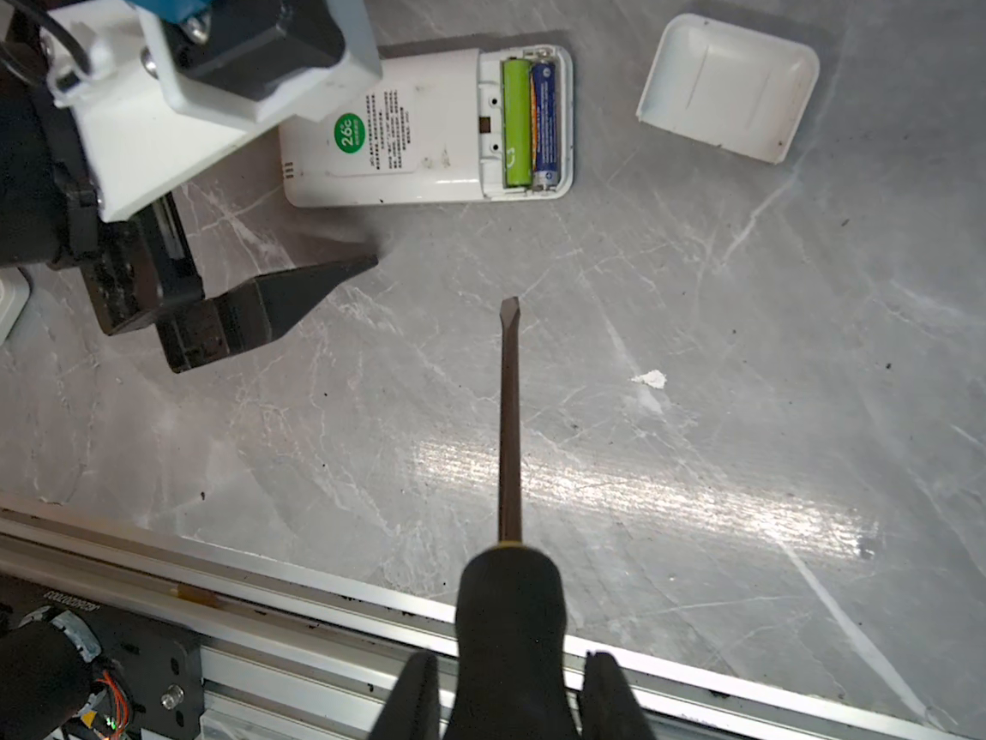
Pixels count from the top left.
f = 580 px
If a flashlight at the green battery located at (x=515, y=69) were aimed straight at the battery lid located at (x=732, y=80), which way across the photo would its beam point, right or left?

right

Is the green battery located at (x=515, y=69)'s center x pixel coordinate greater than the battery lid's?

no

